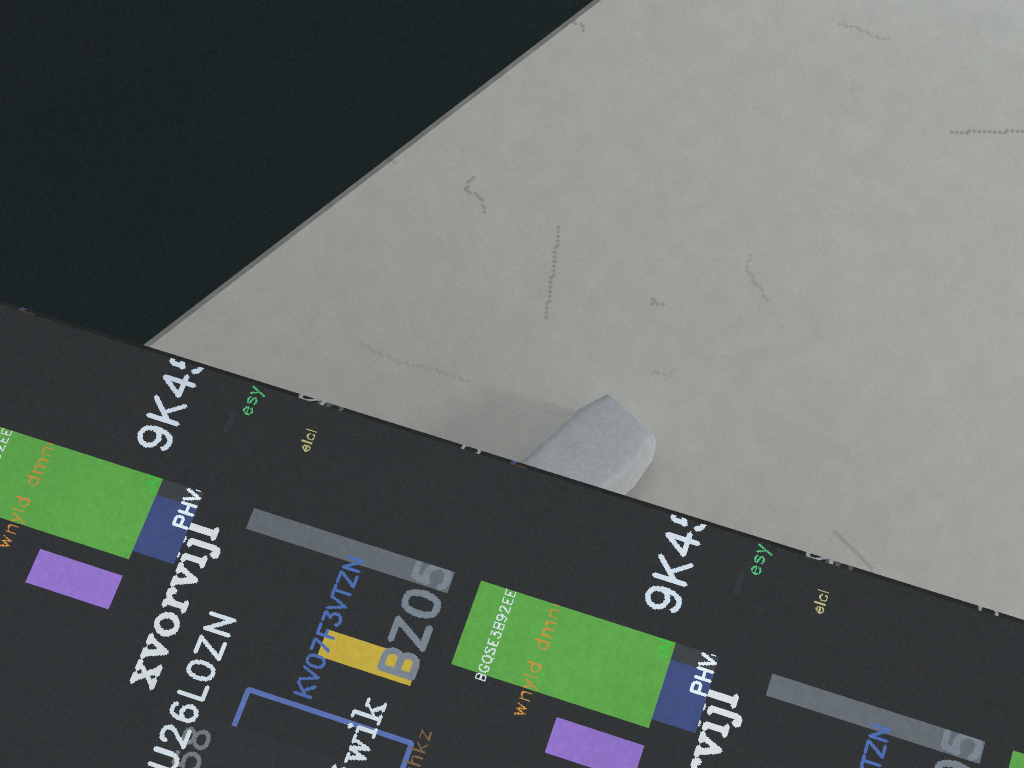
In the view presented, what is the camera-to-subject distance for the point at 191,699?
0.803ft

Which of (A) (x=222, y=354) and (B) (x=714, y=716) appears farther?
(A) (x=222, y=354)

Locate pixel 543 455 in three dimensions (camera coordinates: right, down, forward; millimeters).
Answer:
(6, 13, 420)

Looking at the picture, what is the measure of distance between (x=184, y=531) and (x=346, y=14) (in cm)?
64.7

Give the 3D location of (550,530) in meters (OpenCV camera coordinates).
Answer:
(0.004, 0.016, 0.253)

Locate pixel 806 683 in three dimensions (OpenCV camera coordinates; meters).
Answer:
(0.031, 0.032, 0.246)

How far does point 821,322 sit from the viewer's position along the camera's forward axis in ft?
1.47

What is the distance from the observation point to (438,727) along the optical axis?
0.24 meters

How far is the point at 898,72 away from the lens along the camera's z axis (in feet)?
1.54

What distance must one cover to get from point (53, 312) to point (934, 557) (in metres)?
0.53

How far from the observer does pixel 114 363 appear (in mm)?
261

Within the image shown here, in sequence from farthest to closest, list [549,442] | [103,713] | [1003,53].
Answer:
[1003,53]
[549,442]
[103,713]

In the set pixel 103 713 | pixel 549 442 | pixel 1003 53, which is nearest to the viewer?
pixel 103 713

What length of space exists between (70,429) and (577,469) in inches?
6.81

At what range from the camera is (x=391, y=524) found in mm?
253

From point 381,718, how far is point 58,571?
0.04 meters

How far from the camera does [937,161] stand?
462 millimetres

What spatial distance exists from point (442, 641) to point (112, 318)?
69.4cm

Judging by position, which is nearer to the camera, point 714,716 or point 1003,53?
point 714,716

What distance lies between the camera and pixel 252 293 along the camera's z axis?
17.65 inches

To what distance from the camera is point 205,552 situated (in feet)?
0.82

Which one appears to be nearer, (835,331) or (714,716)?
(714,716)
